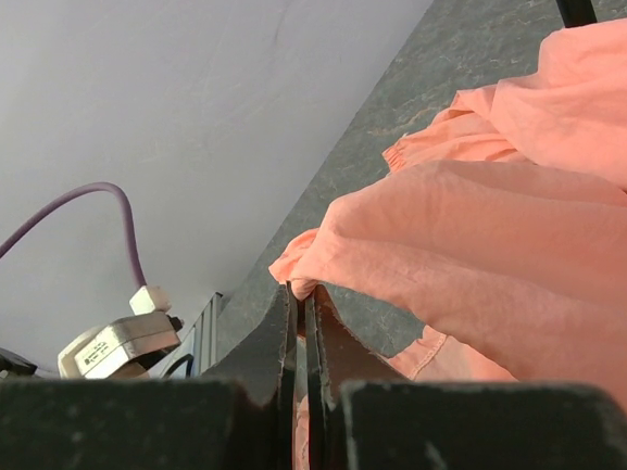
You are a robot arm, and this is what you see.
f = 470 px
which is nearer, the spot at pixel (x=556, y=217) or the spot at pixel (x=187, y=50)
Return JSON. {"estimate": "spot at pixel (x=556, y=217)"}
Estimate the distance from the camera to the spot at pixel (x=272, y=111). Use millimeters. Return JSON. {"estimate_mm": 718}
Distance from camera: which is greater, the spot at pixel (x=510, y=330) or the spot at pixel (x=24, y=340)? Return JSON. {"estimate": "spot at pixel (x=24, y=340)"}
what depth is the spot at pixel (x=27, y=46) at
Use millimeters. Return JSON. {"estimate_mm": 628}
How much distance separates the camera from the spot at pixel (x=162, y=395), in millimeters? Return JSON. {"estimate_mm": 33}
